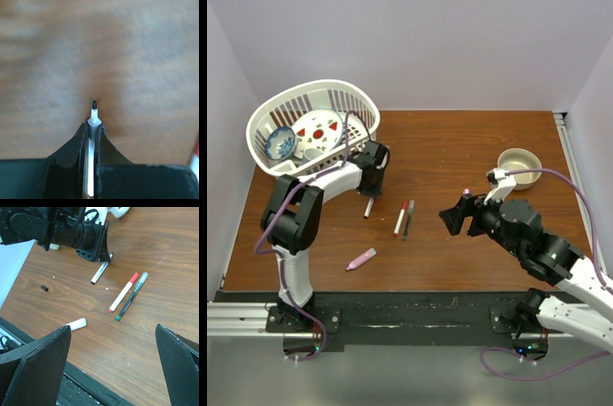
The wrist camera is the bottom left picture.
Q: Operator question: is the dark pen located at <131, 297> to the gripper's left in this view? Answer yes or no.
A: No.
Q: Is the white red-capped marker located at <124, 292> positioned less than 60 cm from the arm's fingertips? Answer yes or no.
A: Yes.
